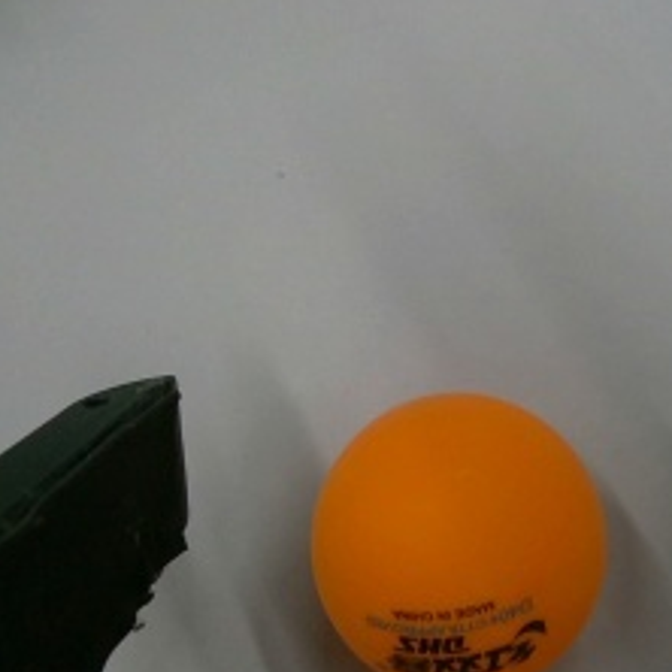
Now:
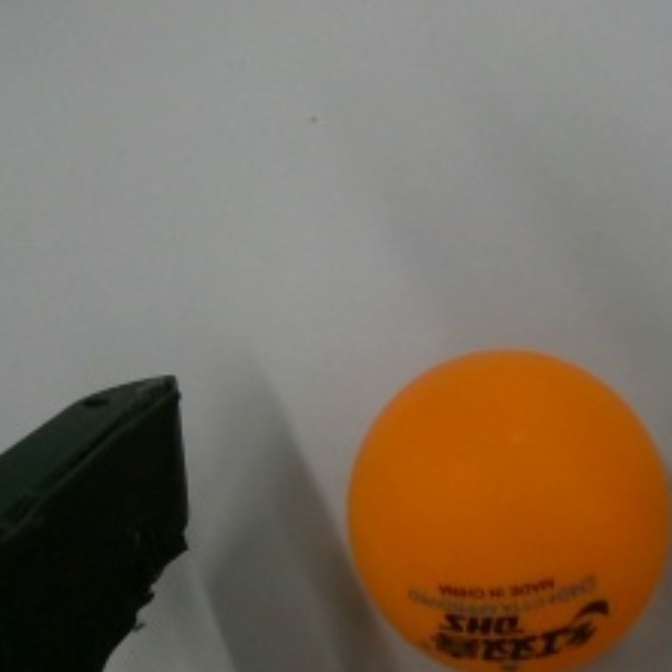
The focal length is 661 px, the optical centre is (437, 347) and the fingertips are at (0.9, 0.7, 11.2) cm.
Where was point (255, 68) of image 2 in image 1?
[229, 115]
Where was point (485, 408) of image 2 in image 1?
[436, 446]
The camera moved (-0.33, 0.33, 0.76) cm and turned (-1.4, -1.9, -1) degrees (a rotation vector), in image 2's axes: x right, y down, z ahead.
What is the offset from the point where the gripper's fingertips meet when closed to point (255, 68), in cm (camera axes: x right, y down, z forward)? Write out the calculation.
Same point in image 1: (229, 115)
Lens distortion: small
Corrected for the turn = (229, 115) rotated by (1.4, 1.9, 1) degrees = (255, 96)
Disparity in y = 96 - 68 = 28 px
Pixels from centre = 96 - 347 = -251 px
Depth = (focal length * move down - pixels from centre * move ahead) / disparity = (661 * 0.33 - (-251) * 0.76) / 28 = (218.13 - (-190.76)) / 28 = 408.89 / 28 = 14.6 cm
Right of the camera = (x - centre x) * depth / focal length = (255 - 437) * 14.6 / 661 = -4.0 cm
Down from the camera = (y - centre y) * depth / focal length = (68 - 347) * 14.6 / 661 = -6.2 cm
Offset = (right, down, depth) - fingertips = (-4.0, -6.2, 14.6) - (0.9, 0.7, 11.2) = (-4.9, -6.9, 3.4) cm
If I closed now, would that point be between the fingertips? no
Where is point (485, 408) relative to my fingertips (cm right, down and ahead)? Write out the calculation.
Same point in image 1: (436, 446)
Lens distortion: small
Corrected for the turn = (436, 446) rotated by (1.4, 1.9, 1) degrees = (456, 430)
Disparity in x = 456 - 485 = -29 px
Pixels from centre = 456 - 437 = 19 px
Depth = (focal length * move right - pixels from centre * move ahead) / disparity = (661 * (-0.33) - 19 * 0.76) / (-29) = (-218.13 - 14.44) / (-29) = -232.57 / (-29) = 8.0 cm
Right of the camera = (x - centre x) * depth / focal length = (485 - 437) * 8.0 / 661 = 0.6 cm
Down from the camera = (y - centre y) * depth / focal length = (408 - 347) * 8.0 / 661 = 0.7 cm
Offset = (right, down, depth) - fingertips = (0.6, 0.7, 8.0) - (0.9, 0.7, 11.2) = (-0.3, 0.0, -3.2) cm
If I closed now, would that point be between the fingertips? maybe
